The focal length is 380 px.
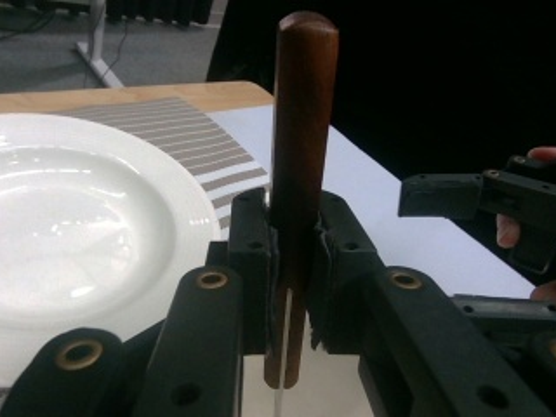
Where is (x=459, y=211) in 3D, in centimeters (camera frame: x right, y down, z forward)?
(9.8, 0.1, 21.2)

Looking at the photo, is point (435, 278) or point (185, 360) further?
point (435, 278)

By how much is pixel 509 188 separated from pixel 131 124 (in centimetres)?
33.7

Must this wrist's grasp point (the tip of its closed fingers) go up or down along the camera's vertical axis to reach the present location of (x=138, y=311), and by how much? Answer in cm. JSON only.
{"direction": "down", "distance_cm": 5.1}

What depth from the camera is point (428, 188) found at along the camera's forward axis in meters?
0.209

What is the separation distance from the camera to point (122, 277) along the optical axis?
24.1cm

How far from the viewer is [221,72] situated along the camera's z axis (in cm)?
147.2

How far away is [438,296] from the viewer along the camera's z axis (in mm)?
66

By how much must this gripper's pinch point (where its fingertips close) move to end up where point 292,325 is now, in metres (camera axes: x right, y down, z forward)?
(0.002, 0.021, -0.023)

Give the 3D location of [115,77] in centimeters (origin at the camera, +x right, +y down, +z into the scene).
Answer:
(-70.2, -56.7, 157.6)

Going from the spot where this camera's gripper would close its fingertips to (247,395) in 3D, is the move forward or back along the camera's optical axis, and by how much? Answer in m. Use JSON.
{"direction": "forward", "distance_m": 0.110}

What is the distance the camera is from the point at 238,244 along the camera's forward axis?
0.260 feet

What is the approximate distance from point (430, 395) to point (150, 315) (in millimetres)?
186

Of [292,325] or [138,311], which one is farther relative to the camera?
[138,311]

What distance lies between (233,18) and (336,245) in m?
1.470

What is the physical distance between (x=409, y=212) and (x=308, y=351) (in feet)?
0.393

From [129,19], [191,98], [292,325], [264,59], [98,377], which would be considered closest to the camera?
[98,377]

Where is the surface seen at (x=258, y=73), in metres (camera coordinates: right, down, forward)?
(-0.072, -0.472, 1.320)

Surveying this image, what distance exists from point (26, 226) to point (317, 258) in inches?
9.20

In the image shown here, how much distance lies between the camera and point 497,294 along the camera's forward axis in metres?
0.413

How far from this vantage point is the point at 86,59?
5.356 feet

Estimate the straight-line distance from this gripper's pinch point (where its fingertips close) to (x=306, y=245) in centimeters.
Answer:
2.4

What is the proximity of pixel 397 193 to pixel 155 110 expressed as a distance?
12.36 inches

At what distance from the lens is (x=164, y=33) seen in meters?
2.212

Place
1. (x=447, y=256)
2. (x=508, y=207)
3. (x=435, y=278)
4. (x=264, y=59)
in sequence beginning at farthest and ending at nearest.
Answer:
(x=264, y=59) > (x=447, y=256) > (x=435, y=278) > (x=508, y=207)

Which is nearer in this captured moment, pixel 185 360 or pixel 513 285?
pixel 185 360

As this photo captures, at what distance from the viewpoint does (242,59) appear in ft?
4.489
